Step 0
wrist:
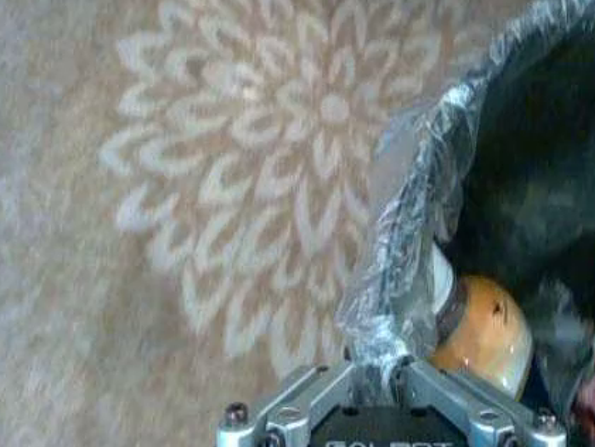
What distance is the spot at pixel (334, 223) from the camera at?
Approximately 47.4 cm
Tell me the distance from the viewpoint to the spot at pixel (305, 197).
Approximately 48.1 cm
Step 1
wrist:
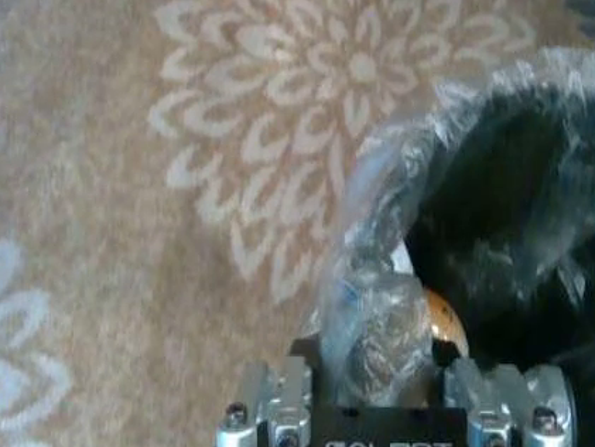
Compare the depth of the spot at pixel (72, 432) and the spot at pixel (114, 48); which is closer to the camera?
The spot at pixel (72, 432)
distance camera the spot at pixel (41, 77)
Approximately 51.7 cm
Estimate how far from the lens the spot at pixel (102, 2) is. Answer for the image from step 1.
Approximately 54.8 cm
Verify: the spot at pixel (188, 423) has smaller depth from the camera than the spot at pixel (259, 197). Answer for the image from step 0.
Yes
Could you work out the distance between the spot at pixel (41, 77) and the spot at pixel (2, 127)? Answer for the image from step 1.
Approximately 5.5 cm
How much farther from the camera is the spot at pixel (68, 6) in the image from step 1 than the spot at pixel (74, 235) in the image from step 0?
9.4 cm
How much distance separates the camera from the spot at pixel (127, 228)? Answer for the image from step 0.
Approximately 45.5 cm
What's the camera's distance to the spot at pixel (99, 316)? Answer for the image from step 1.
Approximately 45.1 cm
